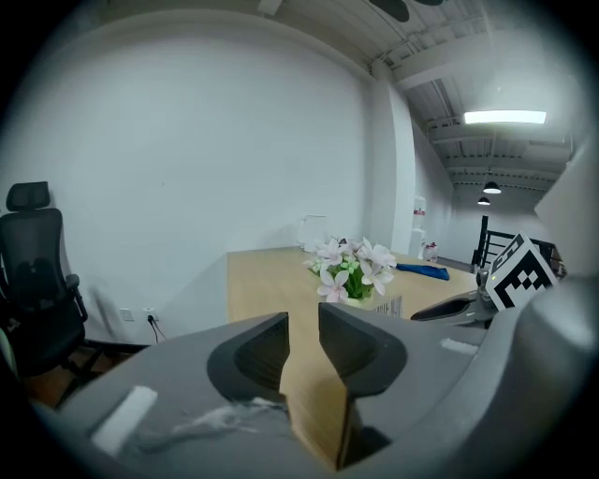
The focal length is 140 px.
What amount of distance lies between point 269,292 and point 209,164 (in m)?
0.71

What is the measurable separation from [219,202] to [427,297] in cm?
100.0

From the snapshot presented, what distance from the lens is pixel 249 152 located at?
712mm

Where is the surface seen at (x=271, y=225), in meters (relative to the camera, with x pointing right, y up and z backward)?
(-0.181, 0.061, -0.864)

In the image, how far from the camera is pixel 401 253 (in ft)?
4.43

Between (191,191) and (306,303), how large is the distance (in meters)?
0.76

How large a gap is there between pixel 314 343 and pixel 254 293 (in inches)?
9.52

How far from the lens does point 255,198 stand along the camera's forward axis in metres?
0.79

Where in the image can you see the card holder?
[391, 306]

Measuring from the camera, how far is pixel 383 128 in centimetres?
109.1

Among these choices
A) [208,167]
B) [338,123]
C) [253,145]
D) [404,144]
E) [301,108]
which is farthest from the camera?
[404,144]

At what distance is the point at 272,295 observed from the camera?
1.322ft

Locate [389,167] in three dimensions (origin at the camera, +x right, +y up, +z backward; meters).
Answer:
(0.834, 0.640, -1.127)

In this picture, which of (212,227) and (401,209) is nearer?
(212,227)

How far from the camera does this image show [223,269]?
0.76m

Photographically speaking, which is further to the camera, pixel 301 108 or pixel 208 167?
pixel 301 108

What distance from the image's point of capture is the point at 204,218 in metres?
0.67

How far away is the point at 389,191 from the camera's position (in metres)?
1.16
